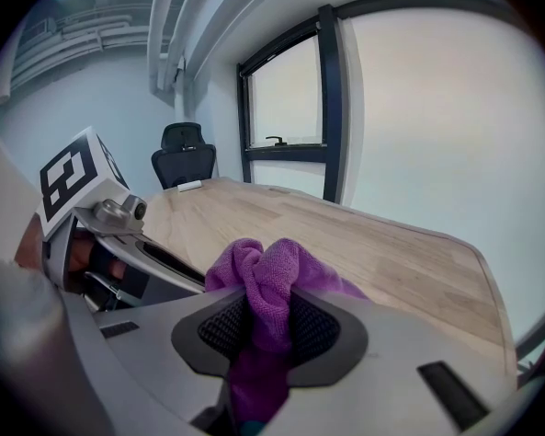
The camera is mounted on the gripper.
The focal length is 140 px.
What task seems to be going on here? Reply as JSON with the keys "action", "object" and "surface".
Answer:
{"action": "gripping, possibly to wipe or move it", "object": "purple cloth", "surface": "light wooden table"}
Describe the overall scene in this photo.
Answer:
A gripper holds a piece of purple cloth over a light wooden table with rounded corners. A black chair stands at the far end, near a window with a dark frame, and white pipes run along the upper part of the room. A white block with a black-and-white square marker is visible on the left.
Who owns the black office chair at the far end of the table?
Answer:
The photo can't tell us who owns the chair.
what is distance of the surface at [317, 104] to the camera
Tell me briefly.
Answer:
It's roughly 26 inches from the lens.
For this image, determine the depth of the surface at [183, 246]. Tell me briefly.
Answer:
Roughly 10 inches.
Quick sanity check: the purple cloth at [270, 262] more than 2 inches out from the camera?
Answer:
Yes
